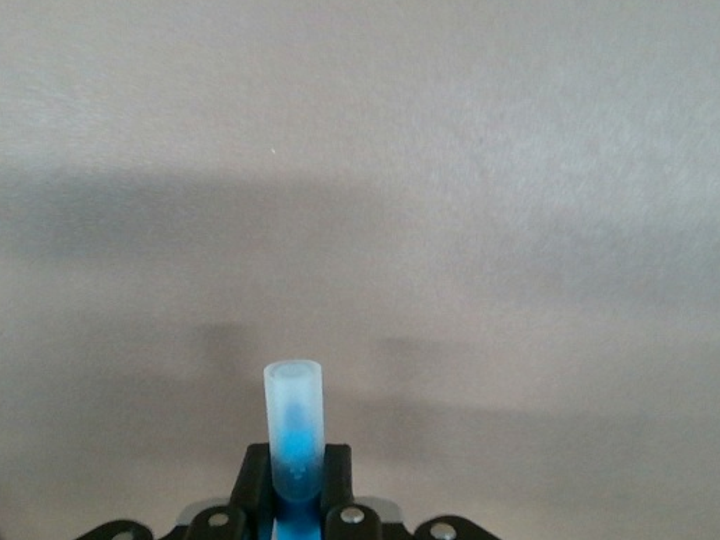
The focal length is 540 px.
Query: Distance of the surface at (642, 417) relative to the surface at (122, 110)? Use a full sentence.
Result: distance from the surface at (122, 110) to the surface at (642, 417) is roughly 22.4cm
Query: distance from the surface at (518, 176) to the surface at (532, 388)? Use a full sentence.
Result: The vector from the surface at (518, 176) to the surface at (532, 388) has a length of 7.9cm.
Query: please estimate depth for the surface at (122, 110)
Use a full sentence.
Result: The camera's distance to the surface at (122, 110) comes out to 19.1cm.
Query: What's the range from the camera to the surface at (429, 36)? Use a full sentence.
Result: From where the picture was taken, the surface at (429, 36) is about 18.7cm away.
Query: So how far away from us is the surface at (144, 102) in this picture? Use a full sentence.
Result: The z-distance from the camera to the surface at (144, 102) is 19.0cm.
